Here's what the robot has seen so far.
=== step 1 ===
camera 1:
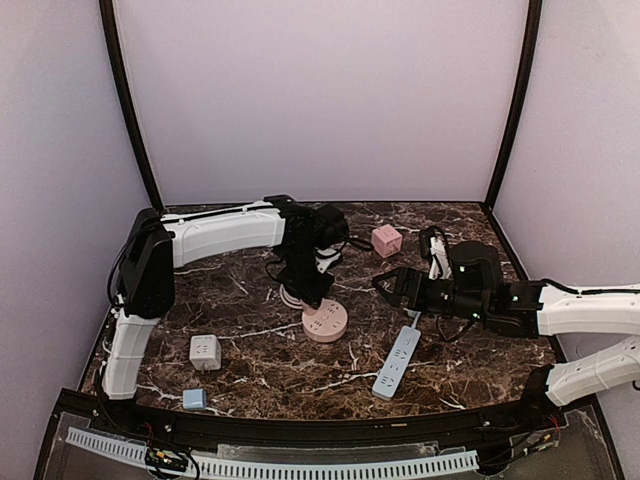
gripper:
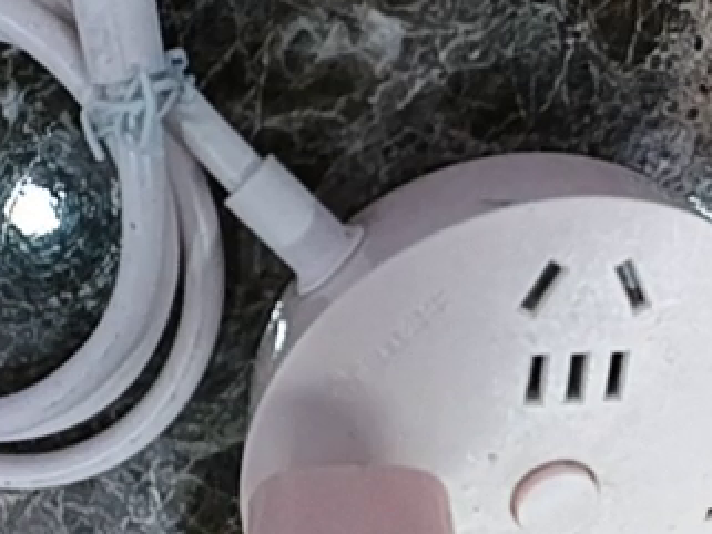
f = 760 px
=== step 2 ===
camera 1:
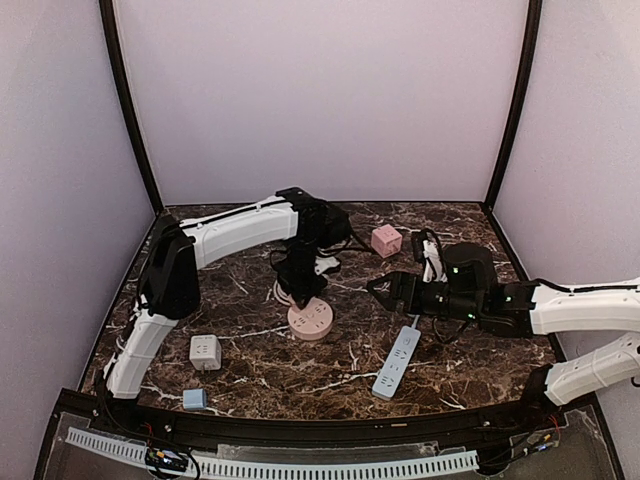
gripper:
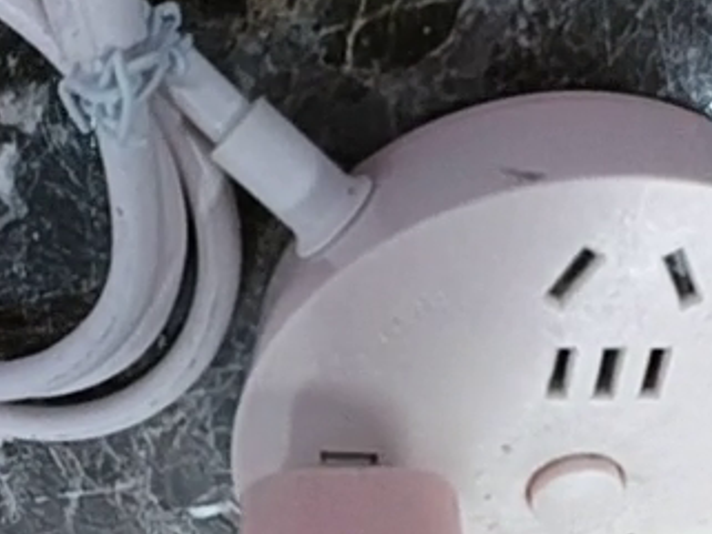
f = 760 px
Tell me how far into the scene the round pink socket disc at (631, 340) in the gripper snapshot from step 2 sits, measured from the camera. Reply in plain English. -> It's roughly 89 mm from the lens.
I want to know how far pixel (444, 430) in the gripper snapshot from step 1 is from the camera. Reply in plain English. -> About 109 mm.
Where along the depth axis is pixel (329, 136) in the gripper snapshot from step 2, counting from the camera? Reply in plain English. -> Its depth is about 109 mm.
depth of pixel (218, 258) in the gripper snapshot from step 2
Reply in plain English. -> About 113 mm.
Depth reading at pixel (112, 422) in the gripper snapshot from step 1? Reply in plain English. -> Somewhere near 139 mm.
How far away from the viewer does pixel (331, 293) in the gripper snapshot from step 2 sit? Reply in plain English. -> Approximately 89 mm.
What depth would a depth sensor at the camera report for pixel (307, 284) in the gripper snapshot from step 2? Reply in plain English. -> 92 mm, roughly.
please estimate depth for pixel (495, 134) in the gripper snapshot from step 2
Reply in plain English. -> 94 mm from the camera.
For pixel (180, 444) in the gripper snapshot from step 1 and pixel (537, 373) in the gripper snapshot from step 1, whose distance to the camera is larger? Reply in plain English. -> It's pixel (180, 444) in the gripper snapshot from step 1.
